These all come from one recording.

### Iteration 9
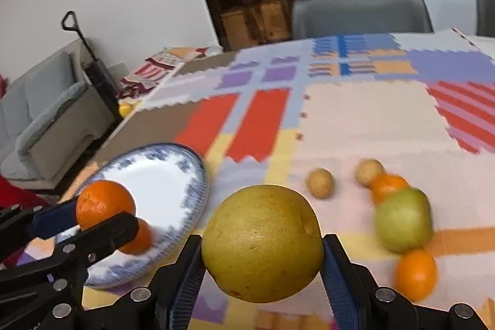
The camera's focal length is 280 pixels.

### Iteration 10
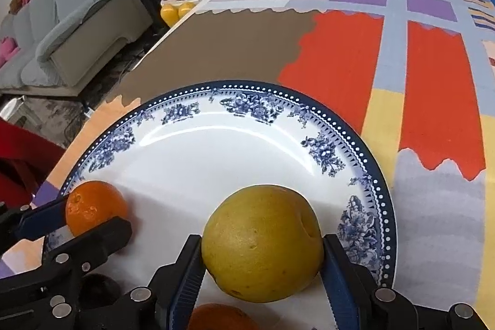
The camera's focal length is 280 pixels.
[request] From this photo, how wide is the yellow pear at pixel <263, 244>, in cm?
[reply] 4.7
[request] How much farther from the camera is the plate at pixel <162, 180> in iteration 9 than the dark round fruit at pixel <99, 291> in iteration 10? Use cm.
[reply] 21.0
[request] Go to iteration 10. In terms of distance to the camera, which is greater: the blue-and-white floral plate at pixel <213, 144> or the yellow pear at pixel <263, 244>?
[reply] blue-and-white floral plate
